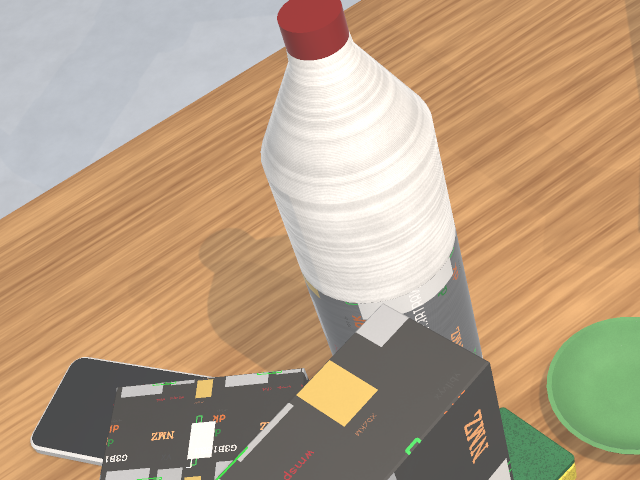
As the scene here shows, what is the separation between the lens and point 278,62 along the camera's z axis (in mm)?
1007

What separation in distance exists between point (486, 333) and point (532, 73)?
260 millimetres

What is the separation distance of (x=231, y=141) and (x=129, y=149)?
0.301 ft

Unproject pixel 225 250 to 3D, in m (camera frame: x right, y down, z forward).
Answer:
(-0.072, 0.008, 0.868)

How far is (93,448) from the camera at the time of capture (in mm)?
761

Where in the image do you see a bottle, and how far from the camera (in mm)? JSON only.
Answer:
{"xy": [361, 185], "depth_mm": 539}

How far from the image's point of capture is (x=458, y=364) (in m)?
0.415

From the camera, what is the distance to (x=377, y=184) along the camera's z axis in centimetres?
54.0

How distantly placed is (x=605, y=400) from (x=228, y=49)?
182.4 cm

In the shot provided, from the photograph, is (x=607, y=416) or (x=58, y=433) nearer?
(x=607, y=416)

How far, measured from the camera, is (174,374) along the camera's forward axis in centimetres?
78.8

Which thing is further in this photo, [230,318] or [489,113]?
[489,113]

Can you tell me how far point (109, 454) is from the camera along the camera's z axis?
1.789 ft

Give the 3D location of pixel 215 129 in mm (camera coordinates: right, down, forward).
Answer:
(-88, -93, 965)

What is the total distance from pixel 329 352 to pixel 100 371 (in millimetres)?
163

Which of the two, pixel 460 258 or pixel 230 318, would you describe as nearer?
pixel 460 258

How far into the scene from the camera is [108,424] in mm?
772

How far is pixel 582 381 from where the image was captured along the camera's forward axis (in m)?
0.713
